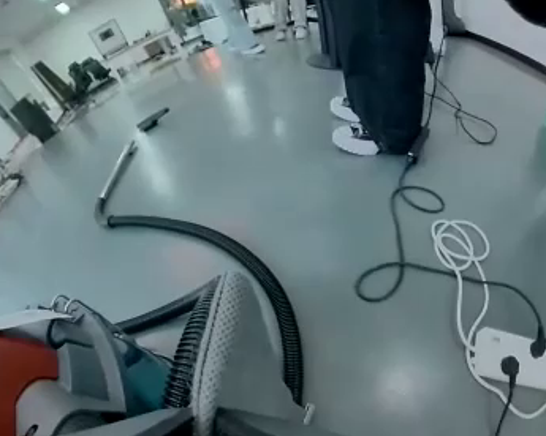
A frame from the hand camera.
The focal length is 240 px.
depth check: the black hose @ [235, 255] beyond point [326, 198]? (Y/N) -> N
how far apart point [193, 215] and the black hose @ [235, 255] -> Looks like 9.5 inches.
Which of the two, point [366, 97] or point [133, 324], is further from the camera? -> Point [366, 97] is deeper.
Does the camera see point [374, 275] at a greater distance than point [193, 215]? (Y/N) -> N
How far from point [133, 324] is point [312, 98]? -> approx 48.6 inches
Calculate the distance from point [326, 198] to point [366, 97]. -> My estimate is 13.7 inches.
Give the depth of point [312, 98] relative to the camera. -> I'd say 47.8 inches.
